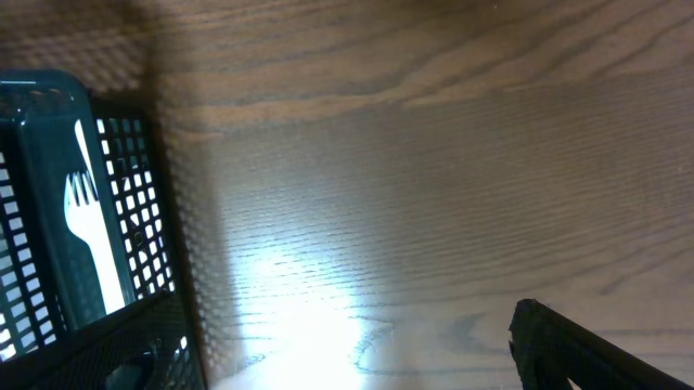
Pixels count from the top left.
**Are my finger tips less than 200 mm off from the black basket at pixel <54, 298>?**
No

**How far is the fingertip position from the fork at pixel <80, 204>?**
Approx. 266 mm

